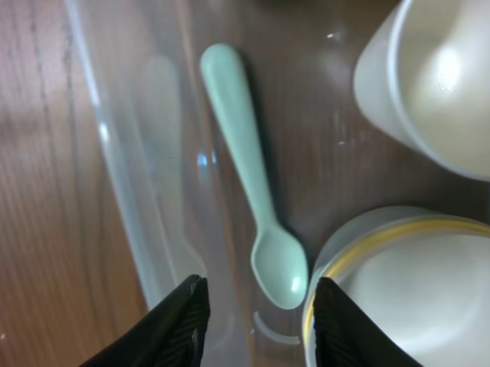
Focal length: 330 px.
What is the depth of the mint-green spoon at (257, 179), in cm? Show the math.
Physical span ~ 16.3 cm
Edges: (222, 44), (291, 309)
Apparent span = sqrt((291 - 222)**2 + (309 - 44)**2) = 274 px
Depth = focal length * physical span / apparent span = 330 * 16.3 / 274 = 19.6 cm
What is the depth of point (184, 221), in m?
0.213
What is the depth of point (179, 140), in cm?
19.8
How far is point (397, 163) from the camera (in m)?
0.198
